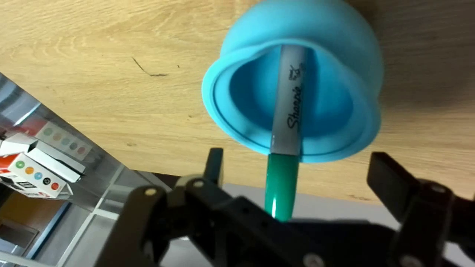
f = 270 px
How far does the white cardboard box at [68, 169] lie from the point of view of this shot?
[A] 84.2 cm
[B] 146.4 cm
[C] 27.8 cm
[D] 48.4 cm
A

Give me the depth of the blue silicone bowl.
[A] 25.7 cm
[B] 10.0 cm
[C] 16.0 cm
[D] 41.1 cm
C

